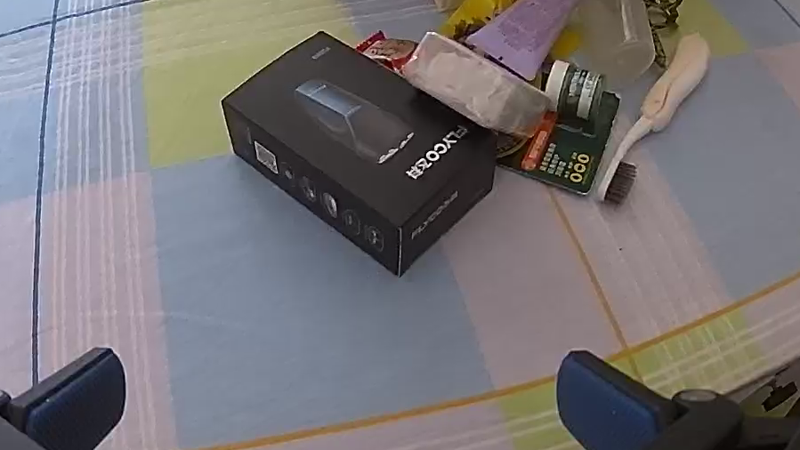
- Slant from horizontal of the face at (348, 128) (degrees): 0°
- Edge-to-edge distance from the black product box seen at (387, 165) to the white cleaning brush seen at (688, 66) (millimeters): 64 millimetres
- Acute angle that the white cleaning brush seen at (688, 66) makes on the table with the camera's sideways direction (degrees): 52°
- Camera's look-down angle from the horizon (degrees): 57°
